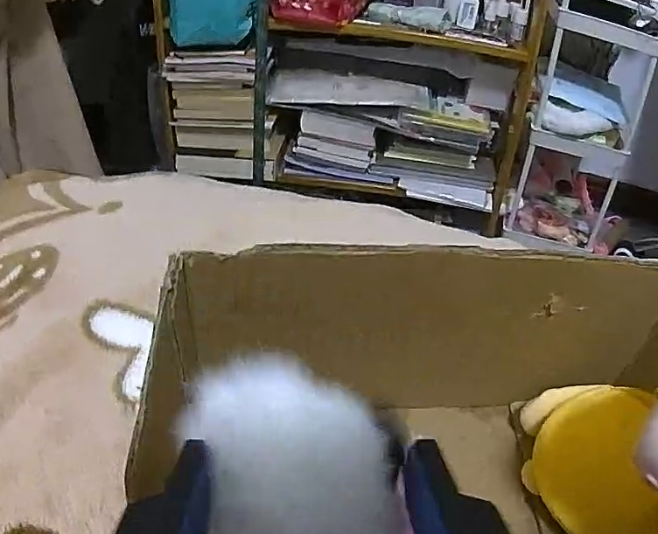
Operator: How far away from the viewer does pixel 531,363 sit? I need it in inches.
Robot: 10.2 inches.
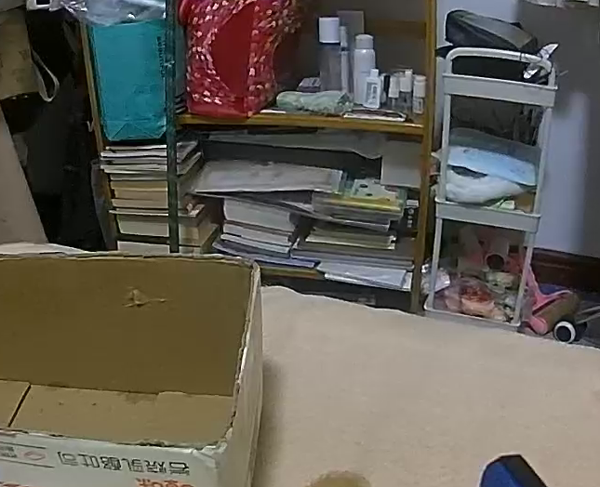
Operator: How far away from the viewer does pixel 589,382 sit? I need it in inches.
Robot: 15.9 inches.
